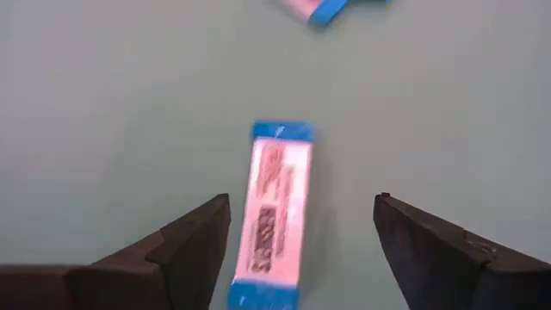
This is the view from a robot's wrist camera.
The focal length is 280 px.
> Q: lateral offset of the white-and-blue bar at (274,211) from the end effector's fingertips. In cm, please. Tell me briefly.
1.2 cm to the left.
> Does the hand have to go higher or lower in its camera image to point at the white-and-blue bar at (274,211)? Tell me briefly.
Go down to aim at the white-and-blue bar at (274,211).
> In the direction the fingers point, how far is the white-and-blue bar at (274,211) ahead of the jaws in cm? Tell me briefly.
2.6 cm along the approach axis.
